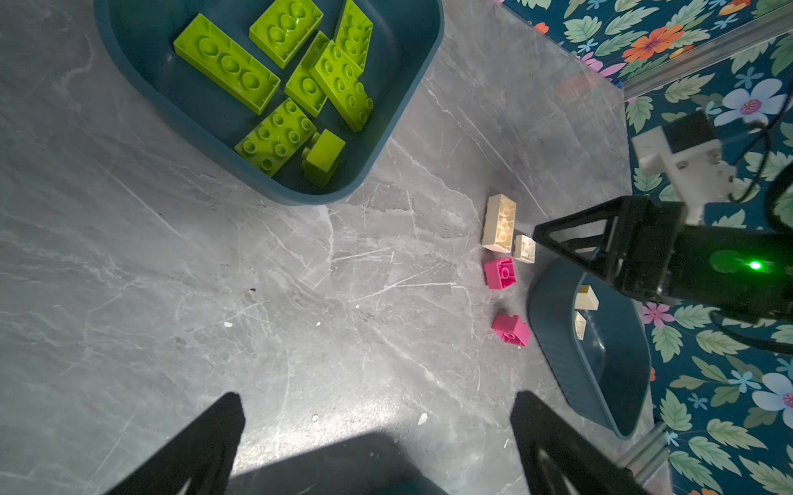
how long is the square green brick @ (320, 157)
4.0 cm
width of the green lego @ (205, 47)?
3.4 cm
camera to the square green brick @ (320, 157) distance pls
21.8 cm
